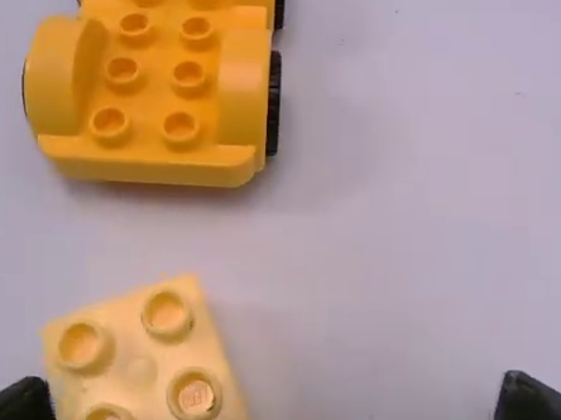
### Pixel (406, 157) closer than 10 inches to the lens? (Y/N)
Y

### Give me the range from the camera to pixel (282, 157). Reply in plain English.
Approximately 5.5 inches.

### How far off is pixel (487, 154) from whoever took this picture? Reply in plain English.
It's 5.6 inches away.

### Between pixel (474, 75) and pixel (121, 268), which is further from where the shot was taken? Reply in plain English.
The more distant is pixel (474, 75).

### Please report the distance between the lens and pixel (451, 270). Reply in plain English.
Looks like 4.9 inches.

### If you measured straight from pixel (282, 157) to pixel (121, 268) with a ruler, what would you get? Reply in plain English.
I get 2.1 inches.

### Report the point-to-point distance between pixel (474, 75) and pixel (406, 157). Reply in plain English.
It comes to 1.6 inches.

